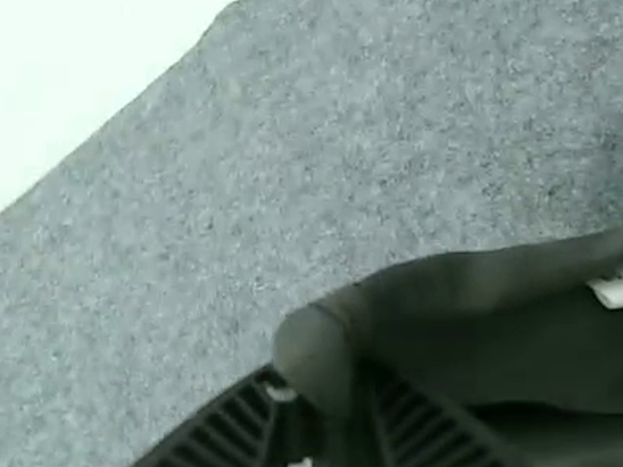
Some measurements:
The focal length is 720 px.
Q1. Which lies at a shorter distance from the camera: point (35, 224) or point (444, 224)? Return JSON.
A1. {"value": "point (444, 224)"}

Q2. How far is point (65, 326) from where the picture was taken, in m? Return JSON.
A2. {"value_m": 0.459}

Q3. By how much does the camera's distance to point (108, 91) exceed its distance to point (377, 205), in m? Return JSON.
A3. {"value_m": 0.130}

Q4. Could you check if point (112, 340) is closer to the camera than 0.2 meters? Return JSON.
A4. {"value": false}

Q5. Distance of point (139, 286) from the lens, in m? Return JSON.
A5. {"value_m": 0.432}

